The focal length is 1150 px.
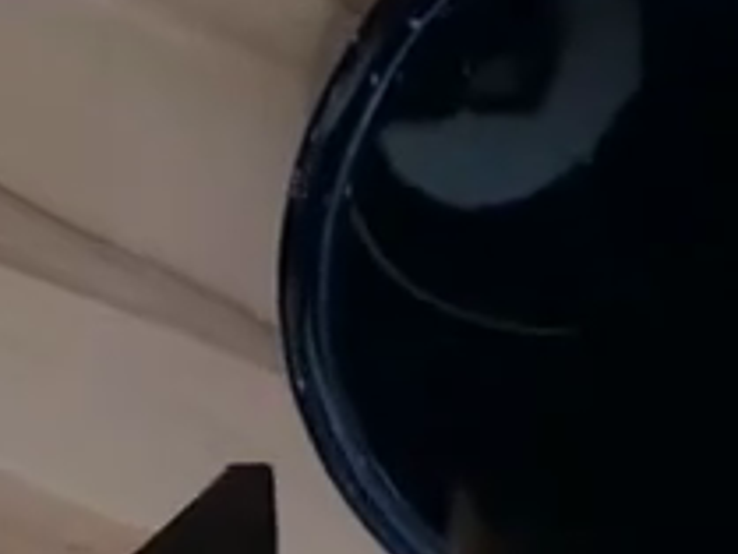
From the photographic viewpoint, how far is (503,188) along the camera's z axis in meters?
0.222

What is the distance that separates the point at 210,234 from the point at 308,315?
0.110m

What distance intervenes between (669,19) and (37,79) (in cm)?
11.5

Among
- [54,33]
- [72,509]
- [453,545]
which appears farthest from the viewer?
[72,509]

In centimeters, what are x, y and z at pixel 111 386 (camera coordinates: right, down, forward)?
(-5.4, 2.3, 23.4)

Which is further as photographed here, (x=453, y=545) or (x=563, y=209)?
(x=563, y=209)

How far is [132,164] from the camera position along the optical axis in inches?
8.57

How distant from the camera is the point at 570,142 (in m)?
0.220

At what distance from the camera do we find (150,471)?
241mm

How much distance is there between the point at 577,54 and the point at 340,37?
0.141 ft

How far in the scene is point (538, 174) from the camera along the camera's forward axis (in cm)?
22.1

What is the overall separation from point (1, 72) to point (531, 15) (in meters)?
0.097

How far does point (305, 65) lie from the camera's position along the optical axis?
21.4 cm

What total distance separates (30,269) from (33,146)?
0.083ft

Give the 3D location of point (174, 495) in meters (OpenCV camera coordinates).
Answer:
(-0.042, 0.047, 0.244)

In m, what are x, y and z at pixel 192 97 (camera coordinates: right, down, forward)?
(-0.033, -0.034, 0.214)

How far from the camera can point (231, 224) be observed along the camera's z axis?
223mm

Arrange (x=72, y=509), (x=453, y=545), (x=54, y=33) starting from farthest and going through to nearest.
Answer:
(x=72, y=509) → (x=54, y=33) → (x=453, y=545)

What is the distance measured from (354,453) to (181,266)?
0.110 m

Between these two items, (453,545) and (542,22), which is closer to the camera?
(453,545)

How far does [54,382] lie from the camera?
23.3 cm

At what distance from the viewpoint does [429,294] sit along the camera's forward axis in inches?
8.85
